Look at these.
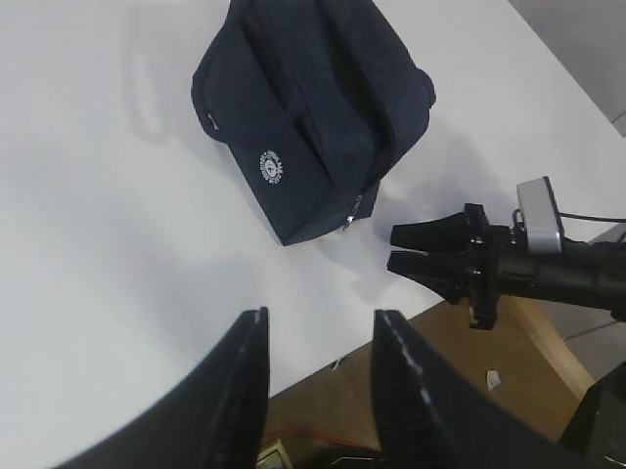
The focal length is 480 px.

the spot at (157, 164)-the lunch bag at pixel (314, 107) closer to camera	The lunch bag at pixel (314, 107).
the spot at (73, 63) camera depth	21.4in.
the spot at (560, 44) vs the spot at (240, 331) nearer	The spot at (240, 331).
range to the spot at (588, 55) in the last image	35.9in.
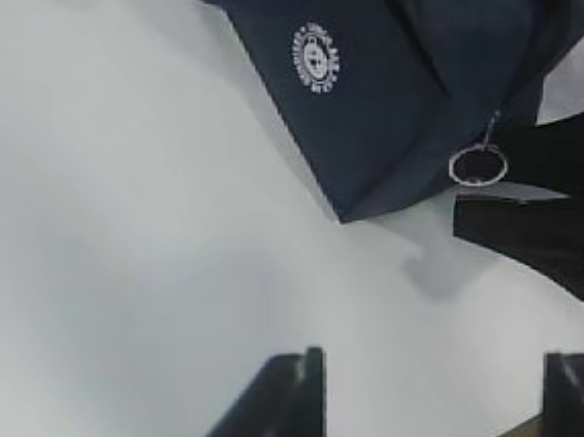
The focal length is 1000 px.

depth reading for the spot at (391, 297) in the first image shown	21.3in.
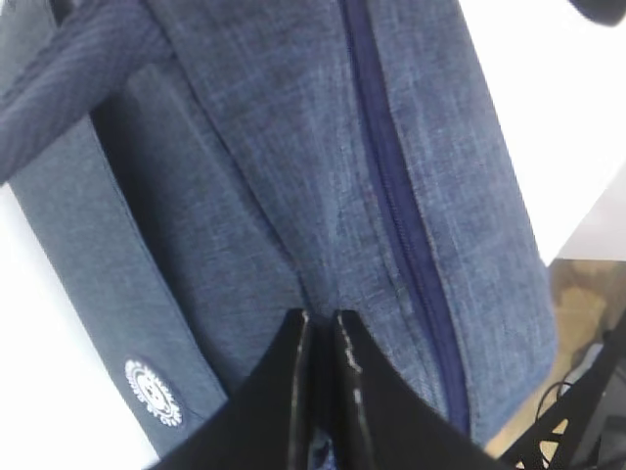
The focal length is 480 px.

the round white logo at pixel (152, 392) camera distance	7.4in.
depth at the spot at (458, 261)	5.7in.
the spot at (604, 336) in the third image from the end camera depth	61.9in.
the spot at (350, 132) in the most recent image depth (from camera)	5.1in.
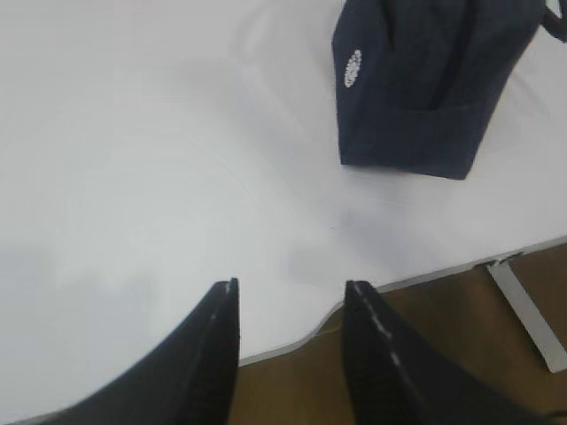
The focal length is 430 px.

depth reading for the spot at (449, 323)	13.6in.
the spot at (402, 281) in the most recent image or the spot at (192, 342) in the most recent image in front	The spot at (192, 342) in the most recent image.
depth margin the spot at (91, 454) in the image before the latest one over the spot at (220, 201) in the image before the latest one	5.8in.
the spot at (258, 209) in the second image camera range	20.5in.
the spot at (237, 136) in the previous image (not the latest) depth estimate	4.7in.
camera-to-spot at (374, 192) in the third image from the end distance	18.7in.
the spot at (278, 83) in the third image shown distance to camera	4.7in.
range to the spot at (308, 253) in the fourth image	14.5in.
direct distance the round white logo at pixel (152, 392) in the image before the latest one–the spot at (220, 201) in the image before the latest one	4.0in.
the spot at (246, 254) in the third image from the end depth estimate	20.1in.
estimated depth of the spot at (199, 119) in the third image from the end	20.9in.
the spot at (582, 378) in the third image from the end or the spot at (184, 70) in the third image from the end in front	The spot at (582, 378) in the third image from the end.
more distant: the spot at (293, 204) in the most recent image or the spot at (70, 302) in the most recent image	The spot at (293, 204) in the most recent image.
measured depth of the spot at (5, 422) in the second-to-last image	10.0in.
